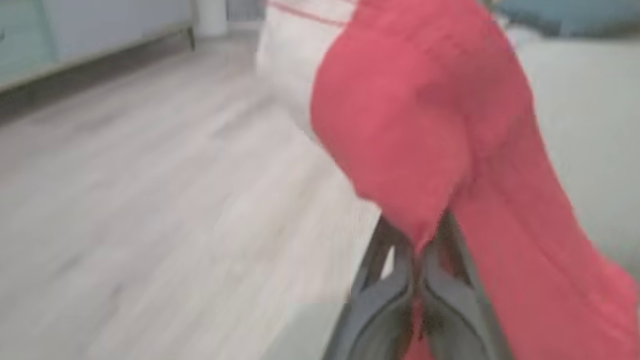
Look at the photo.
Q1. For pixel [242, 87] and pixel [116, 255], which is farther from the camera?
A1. pixel [242, 87]

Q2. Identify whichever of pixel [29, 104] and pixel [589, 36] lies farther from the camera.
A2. pixel [29, 104]

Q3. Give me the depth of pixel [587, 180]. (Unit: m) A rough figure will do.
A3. 0.6

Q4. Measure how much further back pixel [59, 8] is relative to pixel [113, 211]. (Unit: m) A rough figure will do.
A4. 0.8

